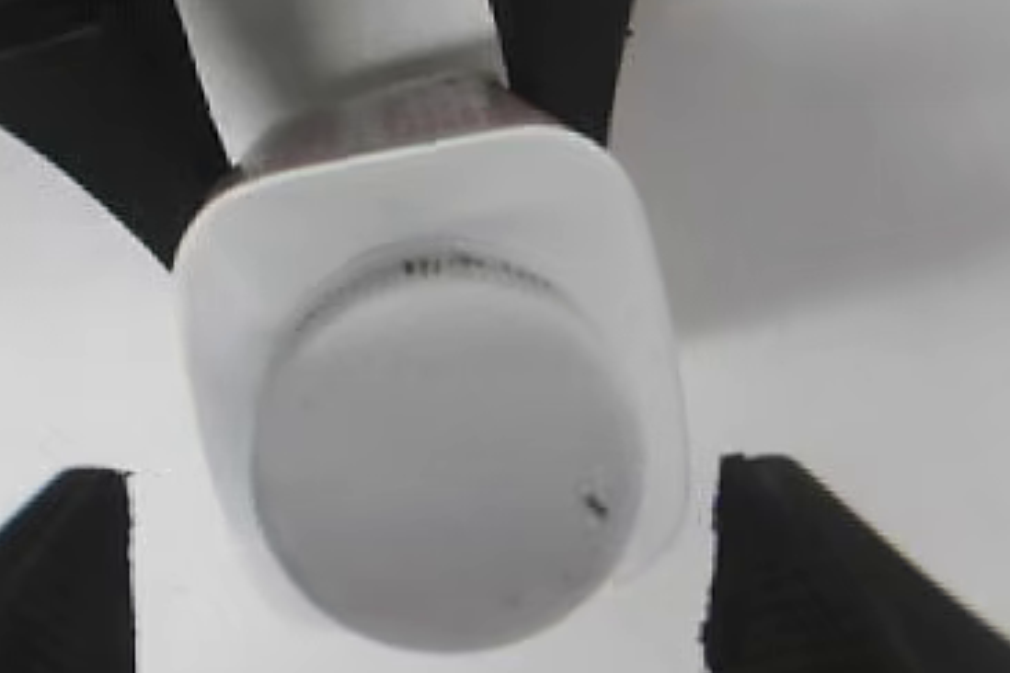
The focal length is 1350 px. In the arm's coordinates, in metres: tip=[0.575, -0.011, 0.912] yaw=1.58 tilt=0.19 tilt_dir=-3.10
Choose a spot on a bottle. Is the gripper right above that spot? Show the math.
Bottle: pixel (616, 260)
Where the gripper would land: (428, 520)
Gap right in the picture ≈ 0.021 m
Gap up in the picture ≈ 0.019 m
Picture right, in the arm's axes = (cos(yaw), sin(yaw)) = (cos(1.58), sin(1.58)) = (-0.009, 1.000)
Picture up, in the arm's axes = (-sin(yaw), cos(yaw)) = (-1.000, -0.009)
Move = gap right × picture right + gap up × picture up = 0.021 × (-0.009, 1.000) + 0.019 × (-1.000, -0.009) = (-0.019, 0.021) m
Target = tip + move = (0.575, -0.011) + (-0.019, 0.021) = (0.556, 0.010) m
Distance to move = √((-0.019)² + 0.021²) = 0.028 m
Lined up (within 0.02 m)? 0.028 ≥ 0.02, so no
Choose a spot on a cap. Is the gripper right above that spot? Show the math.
Cap: pixel (437, 456)
Where the gripper would land: (428, 520)
Gap right in the picture ≈ 0.001 m
Gap up in the picture ≈ 0.006 m
Picture right, in the arm's axes = (cos(yaw), sin(yaw)) = (cos(1.58), sin(1.58)) = (-0.009, 1.000)
Picture up, in the arm's axes = (-sin(yaw), cos(yaw)) = (-1.000, -0.009)
Move = gap right × picture right + gap up × picture up = 0.001 × (-0.009, 1.000) + 0.006 × (-1.000, -0.009) = (-0.006, 0.001) m
Target = tip + move = (0.575, -0.011) + (-0.006, 0.001) = (0.569, -0.010) m
Distance to move = √((-0.006)² + 0.001²) = 0.006 m
Lined up (within 0.02 m)? 0.006 < 0.02, so yes
